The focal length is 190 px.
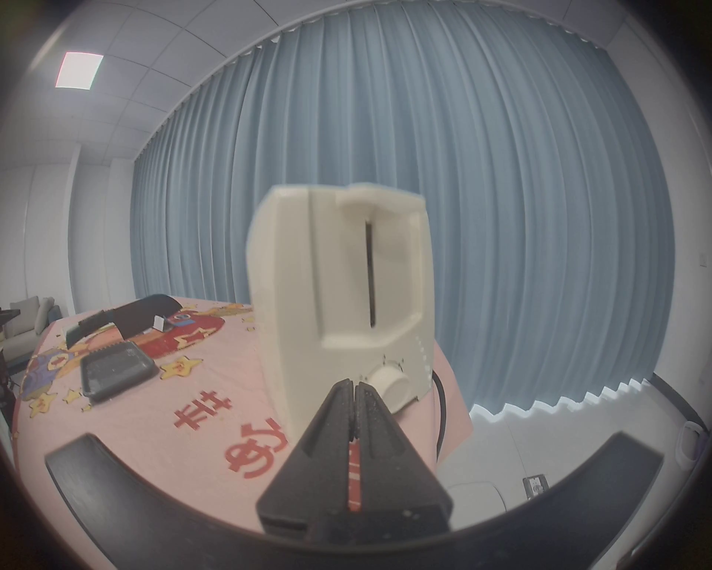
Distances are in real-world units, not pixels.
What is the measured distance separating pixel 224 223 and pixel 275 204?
4.458ft

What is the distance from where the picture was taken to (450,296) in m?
0.813

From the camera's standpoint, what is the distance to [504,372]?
2.578ft

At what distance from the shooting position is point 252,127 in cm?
97.0

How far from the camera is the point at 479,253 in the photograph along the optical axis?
2.462ft

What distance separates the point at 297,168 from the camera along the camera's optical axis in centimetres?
92.0

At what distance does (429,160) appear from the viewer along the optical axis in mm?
749

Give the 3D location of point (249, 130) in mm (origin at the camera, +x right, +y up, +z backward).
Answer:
(-709, 1035, -969)

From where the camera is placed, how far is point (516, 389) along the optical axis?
76.1 centimetres

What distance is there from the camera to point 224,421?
120mm

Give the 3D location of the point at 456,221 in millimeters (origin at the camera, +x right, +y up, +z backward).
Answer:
(443, 276, -764)

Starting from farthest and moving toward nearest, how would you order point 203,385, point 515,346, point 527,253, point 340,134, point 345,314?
1. point 340,134
2. point 515,346
3. point 527,253
4. point 203,385
5. point 345,314

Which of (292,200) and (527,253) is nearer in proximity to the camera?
(292,200)

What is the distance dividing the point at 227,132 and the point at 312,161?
893 millimetres

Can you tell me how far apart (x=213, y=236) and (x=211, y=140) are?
82.9 cm

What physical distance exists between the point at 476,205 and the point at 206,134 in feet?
6.642

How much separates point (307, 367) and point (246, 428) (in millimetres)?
95

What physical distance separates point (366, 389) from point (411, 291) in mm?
76

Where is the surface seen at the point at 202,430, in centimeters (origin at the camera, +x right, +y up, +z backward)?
(-12.2, -11.7, -10.5)

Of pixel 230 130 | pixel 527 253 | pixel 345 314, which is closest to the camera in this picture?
pixel 345 314

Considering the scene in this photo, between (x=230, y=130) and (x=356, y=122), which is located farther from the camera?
(x=230, y=130)

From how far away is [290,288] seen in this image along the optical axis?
0.290 ft

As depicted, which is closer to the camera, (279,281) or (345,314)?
(279,281)
